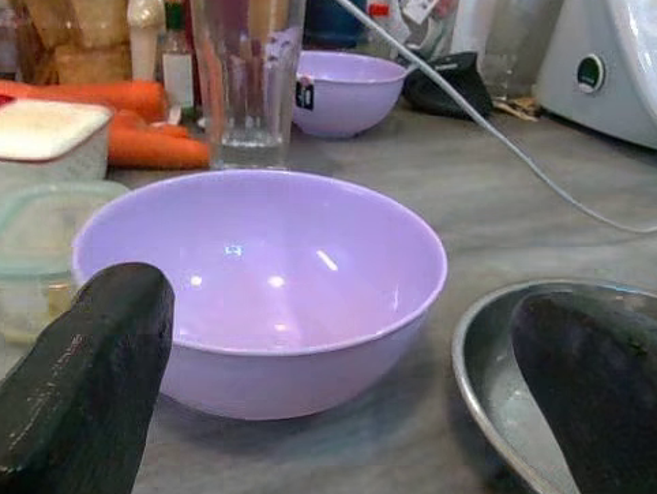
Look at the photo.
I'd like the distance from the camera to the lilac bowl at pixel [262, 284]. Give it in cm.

26.4cm

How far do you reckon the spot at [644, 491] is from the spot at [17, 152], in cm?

32.8cm

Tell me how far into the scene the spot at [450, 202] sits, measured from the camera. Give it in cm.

43.3cm

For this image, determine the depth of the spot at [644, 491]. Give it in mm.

71mm

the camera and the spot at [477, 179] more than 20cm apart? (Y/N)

Y

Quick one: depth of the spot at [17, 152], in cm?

30.5cm

